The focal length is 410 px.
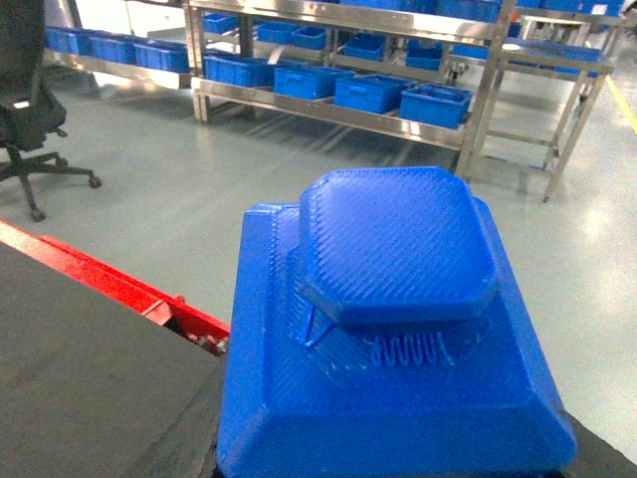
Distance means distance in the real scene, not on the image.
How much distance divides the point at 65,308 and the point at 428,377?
484 millimetres

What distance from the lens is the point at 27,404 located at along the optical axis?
34.8 cm

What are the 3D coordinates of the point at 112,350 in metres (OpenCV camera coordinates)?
(-0.202, 0.111, 0.399)

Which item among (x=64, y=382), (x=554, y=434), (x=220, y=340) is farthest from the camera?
(x=220, y=340)

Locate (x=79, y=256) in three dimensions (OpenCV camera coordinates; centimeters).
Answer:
(-30.5, 2.3, 52.5)

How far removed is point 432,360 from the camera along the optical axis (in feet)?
0.196

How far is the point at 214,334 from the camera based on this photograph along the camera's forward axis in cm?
44.6

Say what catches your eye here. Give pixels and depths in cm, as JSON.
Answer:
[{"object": "office chair", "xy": [26, 109], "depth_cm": 181.8}]

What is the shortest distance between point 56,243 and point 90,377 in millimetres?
254

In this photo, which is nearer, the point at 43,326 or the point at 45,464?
the point at 45,464

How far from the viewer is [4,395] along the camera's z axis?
35.4 cm

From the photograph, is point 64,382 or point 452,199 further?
point 64,382

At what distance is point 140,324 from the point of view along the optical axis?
429 millimetres

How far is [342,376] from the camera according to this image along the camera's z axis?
0.192ft

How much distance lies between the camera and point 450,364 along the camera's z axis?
5.9 centimetres

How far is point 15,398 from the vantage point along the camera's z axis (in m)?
0.352

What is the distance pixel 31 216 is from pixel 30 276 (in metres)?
1.829
